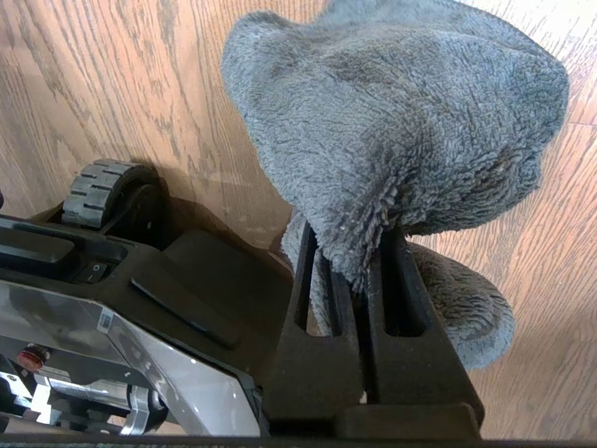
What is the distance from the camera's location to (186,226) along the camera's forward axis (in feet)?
1.97

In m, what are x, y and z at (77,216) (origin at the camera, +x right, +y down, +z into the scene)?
(-0.246, -0.008, 0.460)

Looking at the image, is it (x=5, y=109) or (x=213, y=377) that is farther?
(x=5, y=109)

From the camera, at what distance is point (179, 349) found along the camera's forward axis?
358 mm

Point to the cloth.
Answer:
[402,124]

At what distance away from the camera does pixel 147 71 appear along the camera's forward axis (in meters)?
0.47

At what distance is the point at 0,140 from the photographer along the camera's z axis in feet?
1.97

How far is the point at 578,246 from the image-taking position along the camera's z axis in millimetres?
435

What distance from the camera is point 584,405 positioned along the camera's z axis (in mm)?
588

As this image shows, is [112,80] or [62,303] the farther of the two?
[112,80]

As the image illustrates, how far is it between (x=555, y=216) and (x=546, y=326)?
18.1cm

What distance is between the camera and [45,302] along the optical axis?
13.89 inches

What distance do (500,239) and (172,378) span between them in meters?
0.39

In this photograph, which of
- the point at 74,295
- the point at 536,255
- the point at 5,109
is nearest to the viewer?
the point at 74,295

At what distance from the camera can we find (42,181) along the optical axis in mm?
629

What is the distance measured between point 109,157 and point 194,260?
221 mm

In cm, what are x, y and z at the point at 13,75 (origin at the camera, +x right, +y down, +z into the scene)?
(-36.1, -18.9, 52.7)

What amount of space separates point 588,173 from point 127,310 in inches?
17.86
